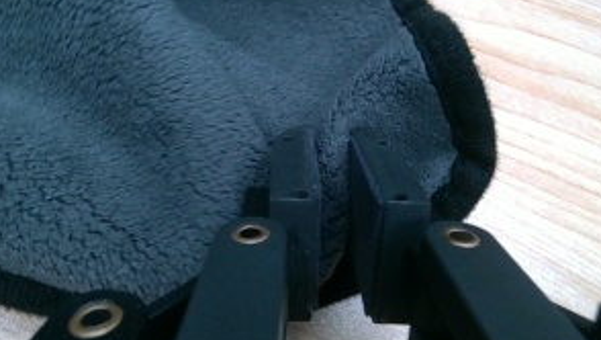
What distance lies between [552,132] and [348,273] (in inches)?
3.62

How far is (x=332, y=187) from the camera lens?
101 millimetres

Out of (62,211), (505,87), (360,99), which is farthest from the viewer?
(505,87)

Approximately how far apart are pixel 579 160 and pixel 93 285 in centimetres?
14.3

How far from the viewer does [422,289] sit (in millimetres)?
76

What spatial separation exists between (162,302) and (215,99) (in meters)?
0.054

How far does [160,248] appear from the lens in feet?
0.300

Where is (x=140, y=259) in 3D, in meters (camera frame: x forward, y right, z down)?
(0.090, -0.032, 0.018)

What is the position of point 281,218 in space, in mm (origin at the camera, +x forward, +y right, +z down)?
(77, -3, 8)

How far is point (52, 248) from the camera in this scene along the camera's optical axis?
87 mm

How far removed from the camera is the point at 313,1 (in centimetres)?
13.6

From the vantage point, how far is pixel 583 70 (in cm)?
15.9

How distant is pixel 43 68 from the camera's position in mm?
102

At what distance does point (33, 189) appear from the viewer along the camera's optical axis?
89 millimetres

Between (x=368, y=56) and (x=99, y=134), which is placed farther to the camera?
(x=368, y=56)

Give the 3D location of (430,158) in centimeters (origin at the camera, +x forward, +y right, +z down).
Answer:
(11.5, 3.4, -0.3)

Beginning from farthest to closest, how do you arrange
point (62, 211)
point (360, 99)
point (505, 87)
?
point (505, 87), point (360, 99), point (62, 211)

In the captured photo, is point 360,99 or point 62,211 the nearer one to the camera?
point 62,211

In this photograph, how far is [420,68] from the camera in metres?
0.123

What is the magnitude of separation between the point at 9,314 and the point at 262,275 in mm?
56

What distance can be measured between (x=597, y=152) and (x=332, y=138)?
0.096m

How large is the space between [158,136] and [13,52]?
0.041 meters

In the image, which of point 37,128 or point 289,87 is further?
point 289,87
